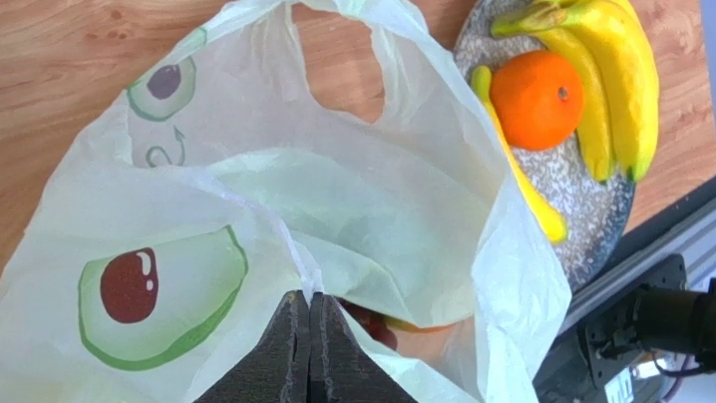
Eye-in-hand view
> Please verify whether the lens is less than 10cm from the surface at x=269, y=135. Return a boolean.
False
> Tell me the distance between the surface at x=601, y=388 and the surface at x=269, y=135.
Approx. 44.7cm.
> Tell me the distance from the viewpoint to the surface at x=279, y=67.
Approx. 37.0cm.
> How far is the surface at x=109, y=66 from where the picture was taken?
Approx. 33.8cm.
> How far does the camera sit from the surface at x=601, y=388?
Approx. 62.8cm.
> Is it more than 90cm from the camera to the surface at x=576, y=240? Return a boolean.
False
